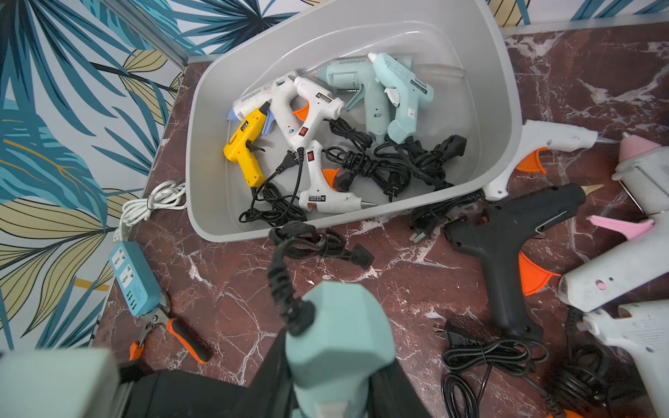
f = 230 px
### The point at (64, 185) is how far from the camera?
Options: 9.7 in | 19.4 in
19.4 in

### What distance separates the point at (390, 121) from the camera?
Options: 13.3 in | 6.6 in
13.3 in

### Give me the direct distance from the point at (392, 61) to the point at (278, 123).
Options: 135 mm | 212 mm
212 mm

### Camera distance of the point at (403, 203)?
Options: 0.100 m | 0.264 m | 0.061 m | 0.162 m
0.264 m

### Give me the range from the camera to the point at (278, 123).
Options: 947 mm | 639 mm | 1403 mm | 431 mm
431 mm

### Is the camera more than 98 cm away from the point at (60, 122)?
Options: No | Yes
No

